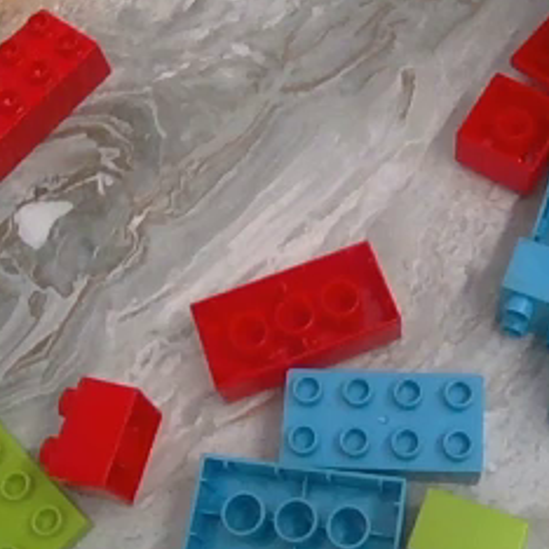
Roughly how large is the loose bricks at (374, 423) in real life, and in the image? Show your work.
Actual span ≈ 6.3 cm
Edges: (281, 420), (481, 427)
Span in the image = √((481 − 281)² + (427 − 420)²) = 200 px
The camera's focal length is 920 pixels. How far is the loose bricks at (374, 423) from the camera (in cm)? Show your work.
Distance from the camera = focal length × actual span / span in the image = 920 × 6.3 / 200 = 29.0 cm
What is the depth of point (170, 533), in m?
0.29
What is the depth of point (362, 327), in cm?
31.2
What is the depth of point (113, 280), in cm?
33.4
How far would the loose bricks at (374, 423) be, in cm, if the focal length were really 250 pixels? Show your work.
Distance from the camera = focal length × actual span / span in the image = 250 × 6.3 / 200 = 7.9 cm
